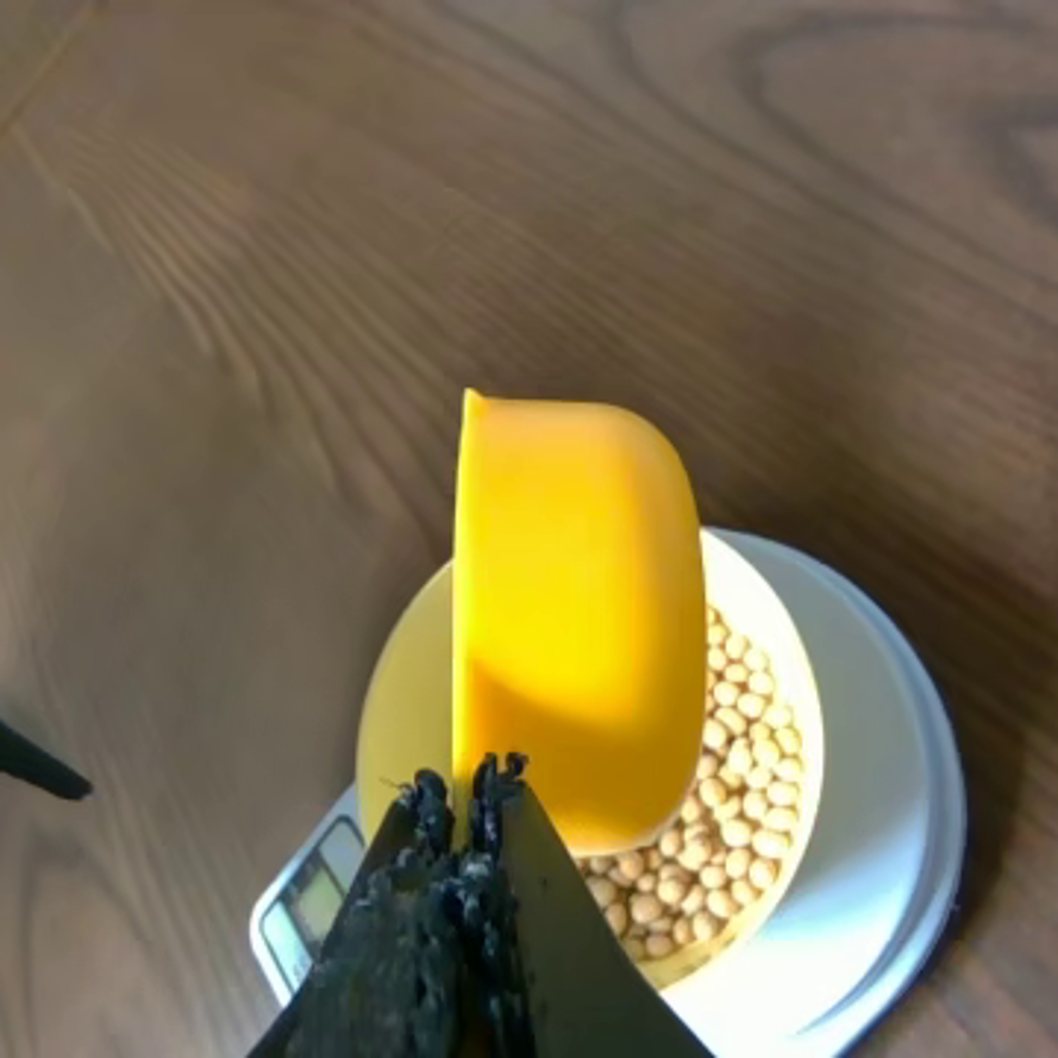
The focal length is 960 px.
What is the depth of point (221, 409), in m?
0.487
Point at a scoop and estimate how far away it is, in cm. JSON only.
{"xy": [577, 601], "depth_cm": 11.1}
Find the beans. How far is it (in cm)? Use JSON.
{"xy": [739, 792], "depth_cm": 23.9}
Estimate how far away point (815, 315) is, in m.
0.327
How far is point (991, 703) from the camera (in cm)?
25.5
